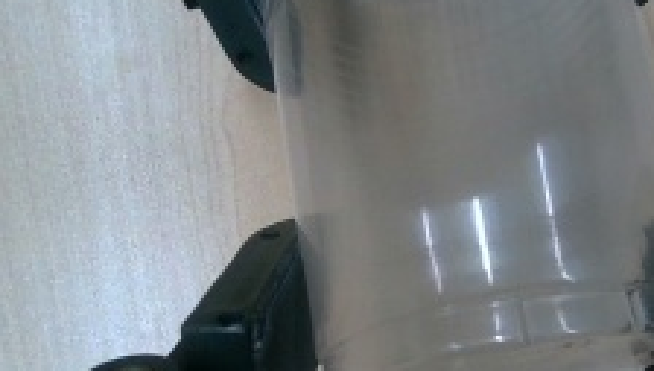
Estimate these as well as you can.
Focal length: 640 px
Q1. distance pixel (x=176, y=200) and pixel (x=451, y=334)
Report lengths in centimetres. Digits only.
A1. 12.4

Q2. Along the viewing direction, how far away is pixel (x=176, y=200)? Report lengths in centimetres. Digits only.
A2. 18.0

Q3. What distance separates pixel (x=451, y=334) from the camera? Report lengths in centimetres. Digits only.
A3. 6.8

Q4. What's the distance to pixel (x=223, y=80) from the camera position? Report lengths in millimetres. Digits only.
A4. 182

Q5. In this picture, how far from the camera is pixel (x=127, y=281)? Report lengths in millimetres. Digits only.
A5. 178

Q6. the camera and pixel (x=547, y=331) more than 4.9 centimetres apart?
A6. yes

